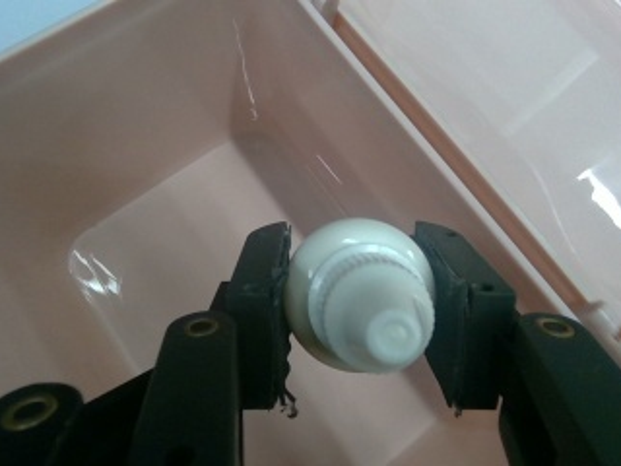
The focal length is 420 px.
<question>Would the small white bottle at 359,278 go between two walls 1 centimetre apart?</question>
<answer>nope</answer>
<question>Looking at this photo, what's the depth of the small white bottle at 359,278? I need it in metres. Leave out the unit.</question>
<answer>0.077</answer>
